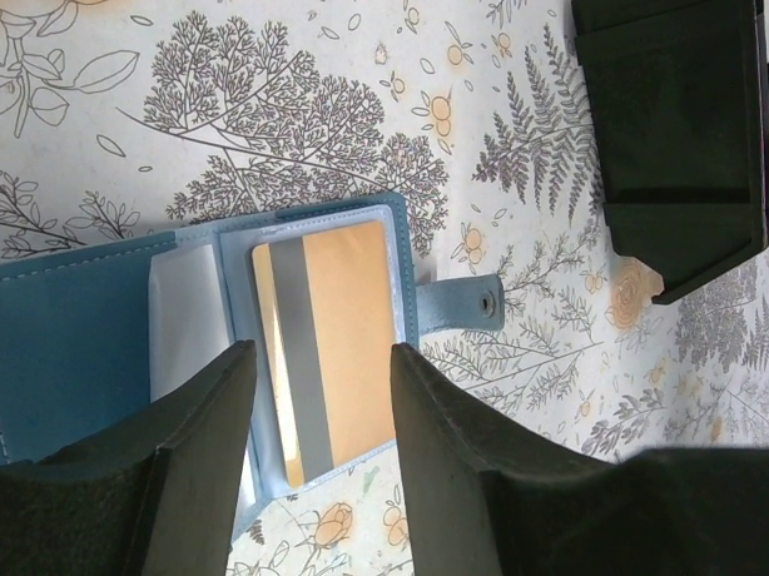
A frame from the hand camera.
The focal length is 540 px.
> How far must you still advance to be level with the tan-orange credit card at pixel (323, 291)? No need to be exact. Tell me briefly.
Looks like 3 centimetres.
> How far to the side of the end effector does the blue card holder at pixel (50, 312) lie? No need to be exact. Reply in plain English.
6 centimetres left to line up with the blue card holder.
